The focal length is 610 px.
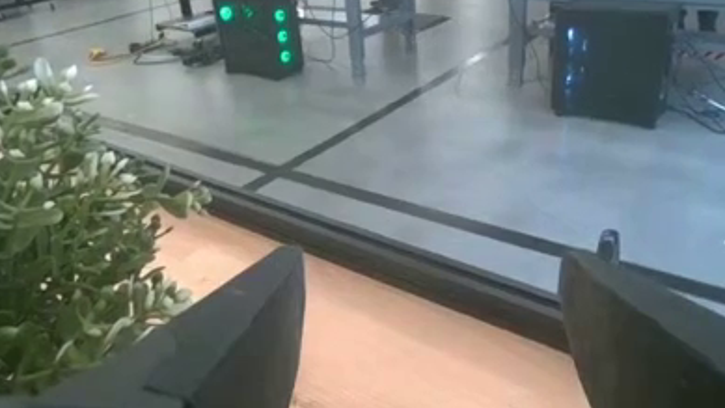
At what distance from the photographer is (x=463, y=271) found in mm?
358

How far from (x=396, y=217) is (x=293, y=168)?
0.589m

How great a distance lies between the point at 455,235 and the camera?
193.2 cm

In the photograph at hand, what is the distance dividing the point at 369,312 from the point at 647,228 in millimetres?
1762

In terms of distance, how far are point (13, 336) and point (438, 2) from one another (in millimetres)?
4083

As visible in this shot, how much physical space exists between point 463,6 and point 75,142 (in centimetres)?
410.4

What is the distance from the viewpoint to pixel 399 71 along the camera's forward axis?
3.394 metres

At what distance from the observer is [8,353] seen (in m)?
0.141

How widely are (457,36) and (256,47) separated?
1259 mm

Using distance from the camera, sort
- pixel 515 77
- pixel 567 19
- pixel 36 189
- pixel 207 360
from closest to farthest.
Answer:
pixel 207 360 < pixel 36 189 < pixel 567 19 < pixel 515 77

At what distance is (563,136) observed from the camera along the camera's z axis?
2.506 m

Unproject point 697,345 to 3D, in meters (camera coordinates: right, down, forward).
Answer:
(0.039, 0.016, 0.068)

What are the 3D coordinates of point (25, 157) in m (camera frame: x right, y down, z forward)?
(-0.081, -0.011, 0.147)

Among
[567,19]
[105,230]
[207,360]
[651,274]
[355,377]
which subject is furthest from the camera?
[567,19]

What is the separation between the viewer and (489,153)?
2.429 meters

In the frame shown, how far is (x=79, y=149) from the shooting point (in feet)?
0.542

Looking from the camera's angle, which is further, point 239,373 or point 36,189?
point 36,189

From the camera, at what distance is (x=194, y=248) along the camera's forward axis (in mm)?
432

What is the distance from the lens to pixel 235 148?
2.649 metres

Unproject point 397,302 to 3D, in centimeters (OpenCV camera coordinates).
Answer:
(2.1, 5.8, 35.6)

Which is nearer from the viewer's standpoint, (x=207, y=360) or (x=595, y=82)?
(x=207, y=360)

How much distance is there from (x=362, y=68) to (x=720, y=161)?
6.084 ft

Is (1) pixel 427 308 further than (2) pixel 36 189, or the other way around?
(1) pixel 427 308
